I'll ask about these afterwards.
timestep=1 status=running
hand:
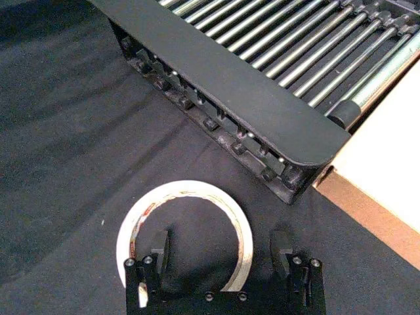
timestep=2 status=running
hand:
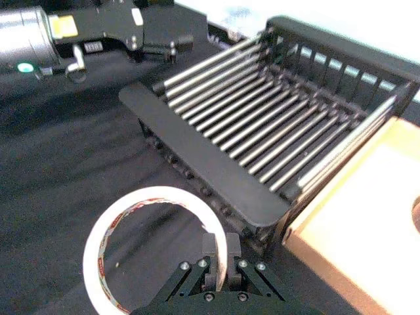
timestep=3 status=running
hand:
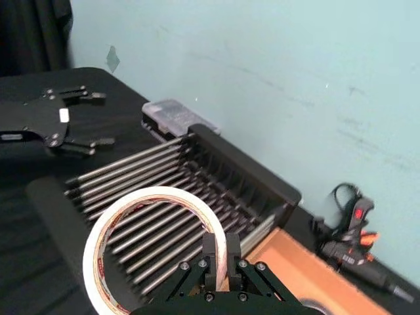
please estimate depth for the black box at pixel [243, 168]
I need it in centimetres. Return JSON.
{"value_cm": 38}
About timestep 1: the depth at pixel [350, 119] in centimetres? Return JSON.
{"value_cm": 13}
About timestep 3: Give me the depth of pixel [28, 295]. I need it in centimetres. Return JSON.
{"value_cm": 28}
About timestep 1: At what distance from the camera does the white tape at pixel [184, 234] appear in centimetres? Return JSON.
{"value_cm": 19}
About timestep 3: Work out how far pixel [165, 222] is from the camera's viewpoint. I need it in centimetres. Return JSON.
{"value_cm": 37}
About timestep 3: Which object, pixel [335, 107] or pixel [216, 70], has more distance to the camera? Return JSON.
{"value": "pixel [216, 70]"}
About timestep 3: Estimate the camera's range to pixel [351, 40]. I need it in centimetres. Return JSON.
{"value_cm": 32}
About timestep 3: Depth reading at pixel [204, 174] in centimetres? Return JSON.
{"value_cm": 46}
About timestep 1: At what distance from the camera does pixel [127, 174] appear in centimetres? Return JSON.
{"value_cm": 21}
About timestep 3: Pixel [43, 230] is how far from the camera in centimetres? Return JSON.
{"value_cm": 34}
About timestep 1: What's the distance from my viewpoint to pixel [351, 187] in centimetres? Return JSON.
{"value_cm": 16}
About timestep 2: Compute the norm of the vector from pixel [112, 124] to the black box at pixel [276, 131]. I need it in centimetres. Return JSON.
{"value_cm": 24}
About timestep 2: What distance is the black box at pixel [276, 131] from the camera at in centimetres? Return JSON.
{"value_cm": 35}
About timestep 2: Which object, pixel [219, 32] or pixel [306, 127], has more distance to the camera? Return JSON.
{"value": "pixel [219, 32]"}
